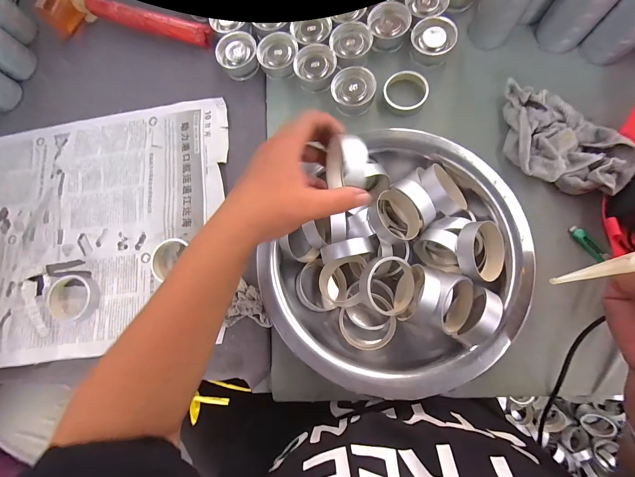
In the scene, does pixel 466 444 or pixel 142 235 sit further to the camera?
pixel 142 235

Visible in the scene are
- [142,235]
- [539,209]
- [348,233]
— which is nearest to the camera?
[348,233]

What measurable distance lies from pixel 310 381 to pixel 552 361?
12.05 inches

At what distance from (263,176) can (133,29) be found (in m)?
0.455

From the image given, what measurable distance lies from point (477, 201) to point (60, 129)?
650mm

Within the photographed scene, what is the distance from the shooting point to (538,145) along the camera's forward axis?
0.374m

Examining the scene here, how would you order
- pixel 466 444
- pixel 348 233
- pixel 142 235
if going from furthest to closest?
1. pixel 142 235
2. pixel 348 233
3. pixel 466 444

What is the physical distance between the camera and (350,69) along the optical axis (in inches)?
15.84

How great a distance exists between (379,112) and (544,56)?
259 millimetres

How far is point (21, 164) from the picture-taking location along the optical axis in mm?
461

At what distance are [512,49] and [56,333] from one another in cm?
80.3

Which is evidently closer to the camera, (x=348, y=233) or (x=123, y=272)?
(x=348, y=233)

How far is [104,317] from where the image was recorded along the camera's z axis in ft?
1.348

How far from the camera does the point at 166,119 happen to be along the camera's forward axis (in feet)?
1.496

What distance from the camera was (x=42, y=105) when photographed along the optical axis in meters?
0.538

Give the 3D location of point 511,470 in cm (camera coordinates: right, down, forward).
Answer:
(14.6, 17.5, 21.2)

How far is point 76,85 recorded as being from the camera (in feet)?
1.650

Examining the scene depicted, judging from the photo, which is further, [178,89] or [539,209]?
[178,89]

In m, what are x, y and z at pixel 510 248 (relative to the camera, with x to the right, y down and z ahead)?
(0.223, 0.011, 0.324)

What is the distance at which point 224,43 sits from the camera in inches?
17.13

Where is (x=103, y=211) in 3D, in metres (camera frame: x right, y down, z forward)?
(-0.334, -0.043, 0.438)

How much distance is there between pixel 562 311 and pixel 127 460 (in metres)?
0.493

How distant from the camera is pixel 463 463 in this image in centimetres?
21.7
